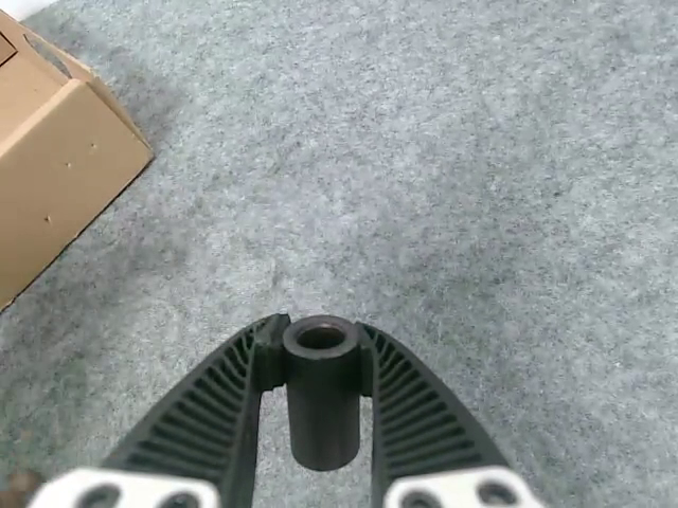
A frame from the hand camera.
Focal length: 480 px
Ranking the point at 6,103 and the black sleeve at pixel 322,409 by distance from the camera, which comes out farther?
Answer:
point at 6,103
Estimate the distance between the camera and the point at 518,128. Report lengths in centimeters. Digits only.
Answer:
25.6
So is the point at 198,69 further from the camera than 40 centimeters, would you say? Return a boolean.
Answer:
False
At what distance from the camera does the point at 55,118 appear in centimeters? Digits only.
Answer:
23.2
